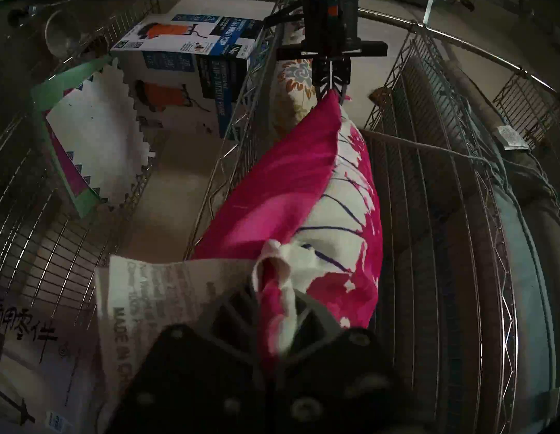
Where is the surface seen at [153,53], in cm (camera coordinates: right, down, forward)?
(-27.0, -35.3, 48.2)

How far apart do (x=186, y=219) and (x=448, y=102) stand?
77.0 cm

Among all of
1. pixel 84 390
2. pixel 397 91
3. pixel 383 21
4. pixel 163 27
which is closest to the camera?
pixel 84 390

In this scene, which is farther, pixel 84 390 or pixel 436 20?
pixel 436 20

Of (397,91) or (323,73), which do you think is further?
(397,91)

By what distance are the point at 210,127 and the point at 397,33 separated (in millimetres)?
1729

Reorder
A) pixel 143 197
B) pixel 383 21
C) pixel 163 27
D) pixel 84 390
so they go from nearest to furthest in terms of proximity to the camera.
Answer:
pixel 84 390
pixel 163 27
pixel 383 21
pixel 143 197

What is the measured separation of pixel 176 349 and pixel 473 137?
1.609ft

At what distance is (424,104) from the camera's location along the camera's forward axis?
545mm

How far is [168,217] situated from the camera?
2.666 feet

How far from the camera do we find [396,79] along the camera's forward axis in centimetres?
73.4

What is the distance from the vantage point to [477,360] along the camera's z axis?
28.3 centimetres

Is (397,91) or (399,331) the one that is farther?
(397,91)

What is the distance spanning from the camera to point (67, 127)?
1.279ft

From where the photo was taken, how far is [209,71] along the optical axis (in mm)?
509

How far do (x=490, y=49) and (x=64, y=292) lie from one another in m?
3.009

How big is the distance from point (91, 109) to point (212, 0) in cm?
178.0

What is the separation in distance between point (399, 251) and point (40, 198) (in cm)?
79.4

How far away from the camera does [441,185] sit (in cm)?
46.0

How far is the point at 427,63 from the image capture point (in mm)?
546

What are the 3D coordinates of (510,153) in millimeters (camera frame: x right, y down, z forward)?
(438, -118, 414)

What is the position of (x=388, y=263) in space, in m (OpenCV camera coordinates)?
(0.273, 0.117, 0.624)

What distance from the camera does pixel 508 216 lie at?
13.18 inches
